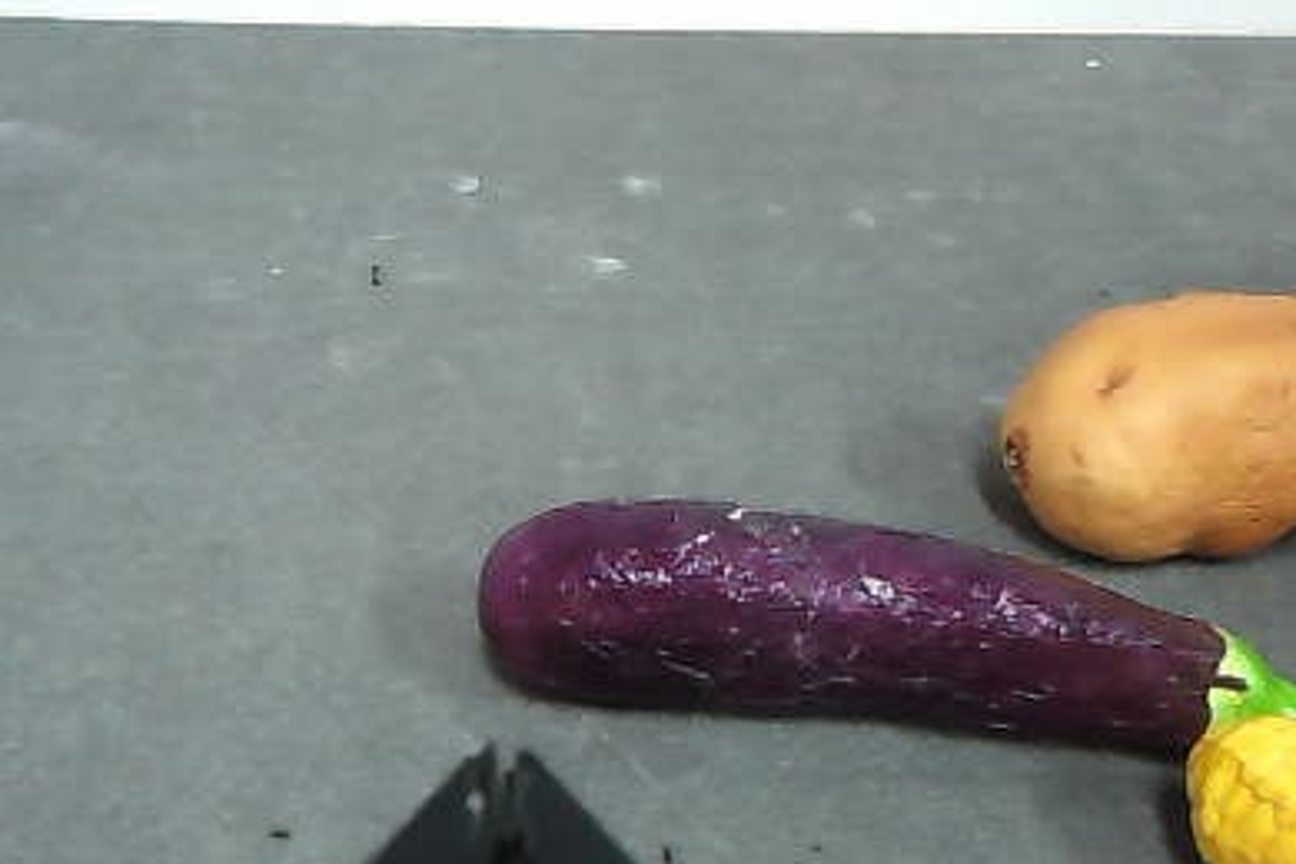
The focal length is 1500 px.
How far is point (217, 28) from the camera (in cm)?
71.9
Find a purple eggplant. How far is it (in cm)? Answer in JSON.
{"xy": [845, 623], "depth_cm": 29.6}
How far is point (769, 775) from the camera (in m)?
0.30
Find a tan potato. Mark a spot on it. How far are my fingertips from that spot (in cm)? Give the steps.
Where the fingertips would meet: at (499, 802), depth ≈ 13.3 cm
Tan potato: at (1211, 420), depth ≈ 34.0 cm
Ahead = object depth - fingertip depth = 34.0 - 13.3 = 20.7 cm
Right of the fingertips ≈ 15.9 cm
Down from the fingertips ≈ -4.4 cm
Distance = √(ahead² + right² + down²) = √(20.7² + 15.9² + (-4.4)²) = 26.5 cm
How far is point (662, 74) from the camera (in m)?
0.68
